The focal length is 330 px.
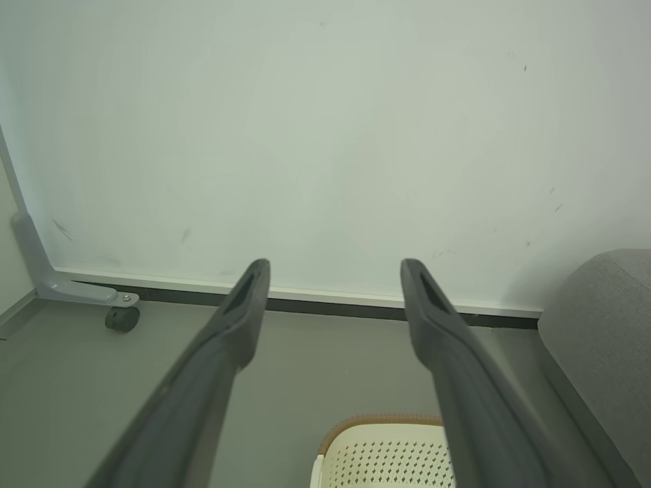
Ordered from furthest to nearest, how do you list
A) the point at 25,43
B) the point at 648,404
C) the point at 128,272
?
the point at 128,272, the point at 25,43, the point at 648,404

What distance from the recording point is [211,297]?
0.78 m

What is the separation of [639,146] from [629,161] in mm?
33

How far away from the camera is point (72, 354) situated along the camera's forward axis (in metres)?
0.63

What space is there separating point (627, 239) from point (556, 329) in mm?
315

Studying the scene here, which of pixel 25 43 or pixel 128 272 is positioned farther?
pixel 128 272

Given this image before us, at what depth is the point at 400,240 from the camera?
0.72 meters

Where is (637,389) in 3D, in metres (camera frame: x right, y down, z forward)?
(0.477, 0.221, 0.452)

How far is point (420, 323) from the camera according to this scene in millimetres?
100

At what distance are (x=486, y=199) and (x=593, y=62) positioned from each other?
11.61 inches

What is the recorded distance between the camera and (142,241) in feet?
2.33

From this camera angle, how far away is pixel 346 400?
61.9 centimetres

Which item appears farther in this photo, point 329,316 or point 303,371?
point 329,316

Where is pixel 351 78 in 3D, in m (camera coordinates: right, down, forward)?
(0.047, -0.286, 0.574)

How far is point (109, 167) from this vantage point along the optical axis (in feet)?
2.09

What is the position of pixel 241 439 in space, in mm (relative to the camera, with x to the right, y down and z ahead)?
(-142, 332, 535)

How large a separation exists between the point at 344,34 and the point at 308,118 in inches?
5.68

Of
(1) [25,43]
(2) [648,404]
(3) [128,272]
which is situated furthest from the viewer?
(3) [128,272]

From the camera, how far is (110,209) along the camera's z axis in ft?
2.22

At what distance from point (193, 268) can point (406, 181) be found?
504mm

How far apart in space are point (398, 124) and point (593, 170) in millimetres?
421

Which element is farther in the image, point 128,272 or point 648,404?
point 128,272

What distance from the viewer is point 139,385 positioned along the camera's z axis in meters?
0.59
